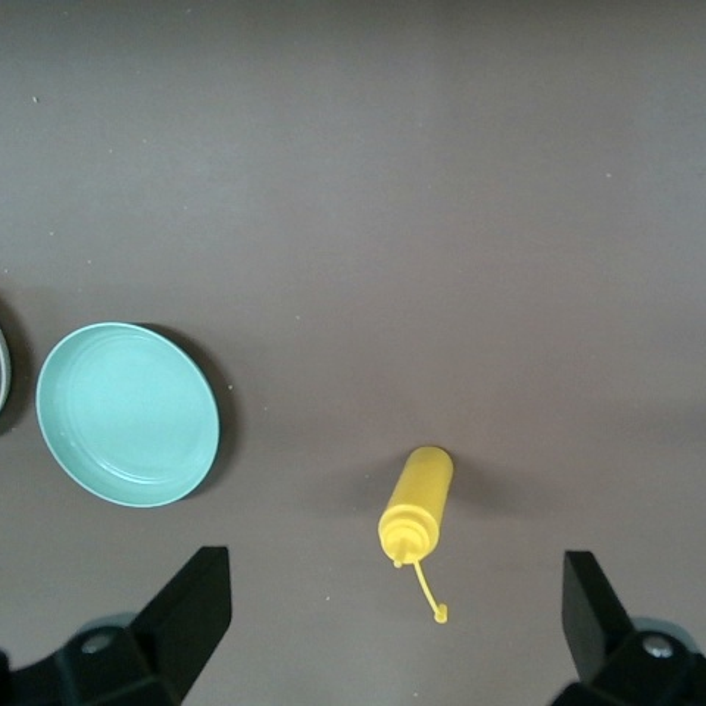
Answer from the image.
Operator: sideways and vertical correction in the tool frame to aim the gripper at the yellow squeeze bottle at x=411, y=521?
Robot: 0.8 cm left; 9.7 cm down.
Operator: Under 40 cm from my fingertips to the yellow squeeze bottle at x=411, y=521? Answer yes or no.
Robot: Yes.
